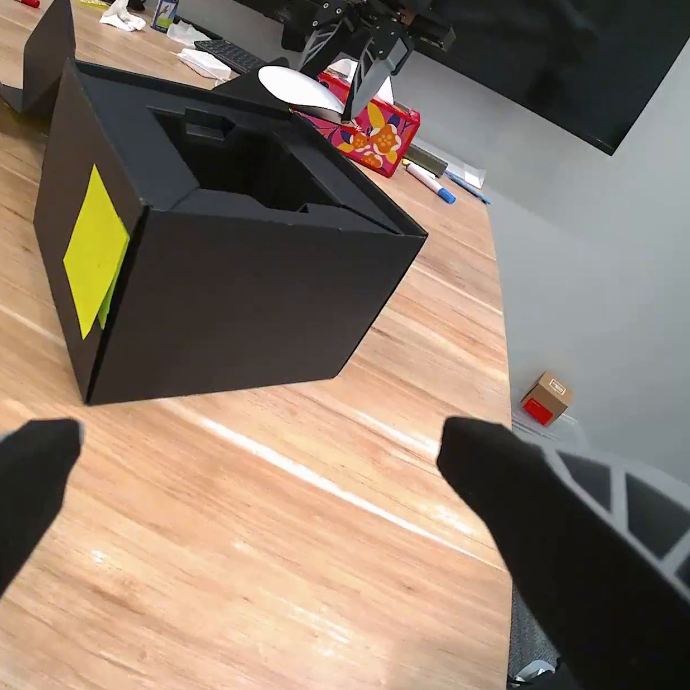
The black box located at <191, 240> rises 0.15 m from the table.
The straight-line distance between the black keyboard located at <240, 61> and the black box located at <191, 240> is 1.12 m.
